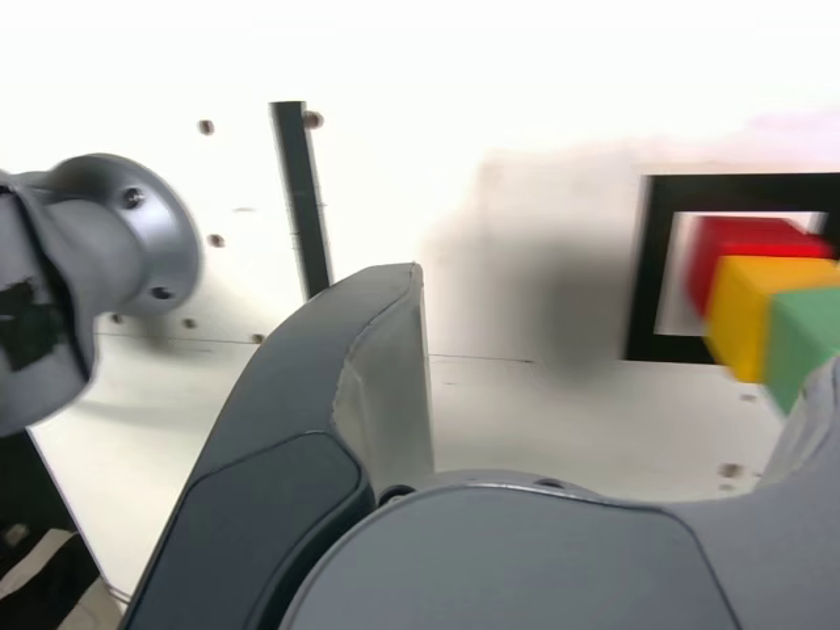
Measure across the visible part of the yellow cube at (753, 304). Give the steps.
Real size ≈ 4.9 cm
Opposite edges: (714, 355), (791, 257)
Size in pixels = √((791 - 714)² + (355 - 257)²) = 125 px
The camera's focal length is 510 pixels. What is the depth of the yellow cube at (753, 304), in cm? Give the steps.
Distance = focal length · real size / size in pixels = 510 · 4.9 / 125 = 20.0 cm
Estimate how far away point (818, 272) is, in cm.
19.6
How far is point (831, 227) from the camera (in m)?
0.24
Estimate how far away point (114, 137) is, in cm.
29.5
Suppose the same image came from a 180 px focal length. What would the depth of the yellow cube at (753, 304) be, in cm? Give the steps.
Distance = focal length · real size / size in pixels = 180 · 4.9 / 125 = 7.1 cm
